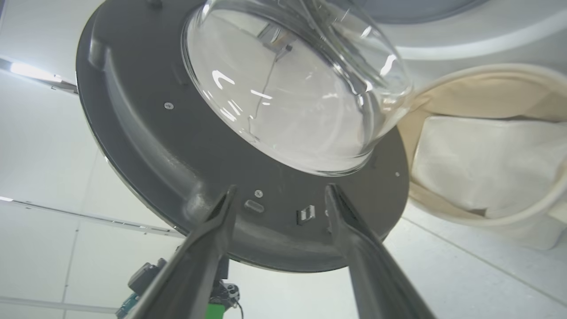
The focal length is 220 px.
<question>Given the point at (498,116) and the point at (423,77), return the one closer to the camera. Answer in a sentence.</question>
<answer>Comparing the point at (498,116) and the point at (423,77), the smaller distance from the camera belongs to the point at (498,116).</answer>
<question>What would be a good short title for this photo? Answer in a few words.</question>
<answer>Gripper near a round glass door</answer>
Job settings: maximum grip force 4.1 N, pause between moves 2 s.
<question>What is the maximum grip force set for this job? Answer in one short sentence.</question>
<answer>The maximum grip force is 4.1 N.</answer>
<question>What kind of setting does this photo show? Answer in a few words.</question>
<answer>A bright, white indoor space</answer>
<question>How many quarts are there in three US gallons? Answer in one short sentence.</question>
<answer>There are 12 quarts in three US gallons.</answer>
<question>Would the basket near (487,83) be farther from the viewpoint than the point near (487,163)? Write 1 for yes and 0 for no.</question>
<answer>0</answer>
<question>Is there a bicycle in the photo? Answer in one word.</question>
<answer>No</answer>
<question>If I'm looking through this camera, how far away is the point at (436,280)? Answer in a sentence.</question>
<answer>Seen from the camera, the point at (436,280) lies at a depth of 46.6 centimeters.</answer>
